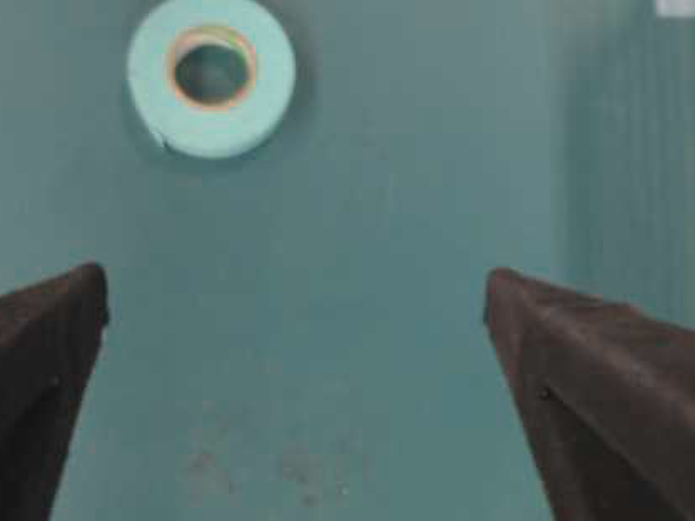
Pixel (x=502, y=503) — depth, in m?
0.344 m.

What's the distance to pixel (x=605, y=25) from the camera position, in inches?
Close to 15.0 in.

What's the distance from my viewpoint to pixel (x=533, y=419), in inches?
5.6 in, roughly.

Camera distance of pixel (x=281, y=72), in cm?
Around 35.2 cm.

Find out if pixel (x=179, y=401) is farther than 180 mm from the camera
yes

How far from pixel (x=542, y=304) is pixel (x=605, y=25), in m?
About 0.265 m.

